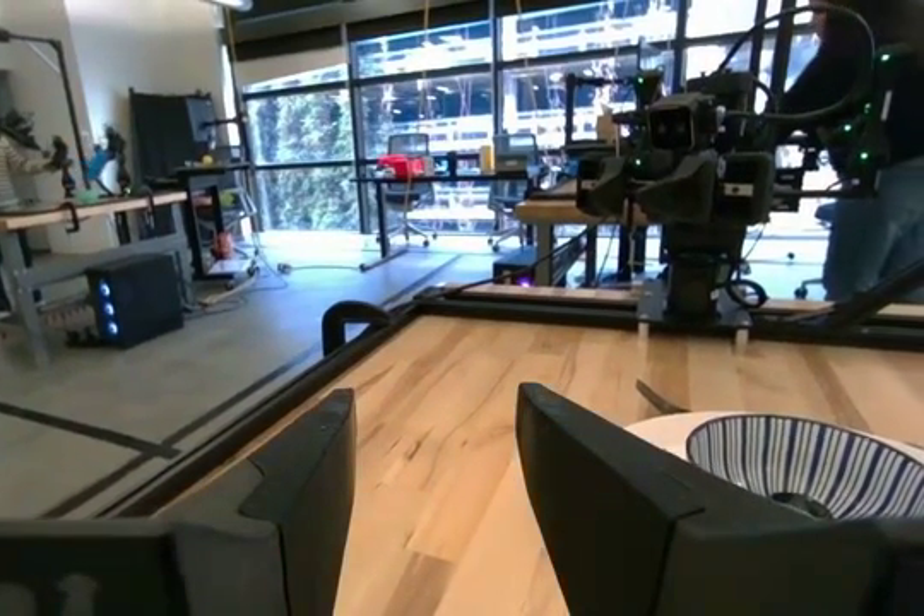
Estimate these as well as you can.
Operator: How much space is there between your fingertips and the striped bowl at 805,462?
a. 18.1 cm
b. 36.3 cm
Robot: b. 36.3 cm
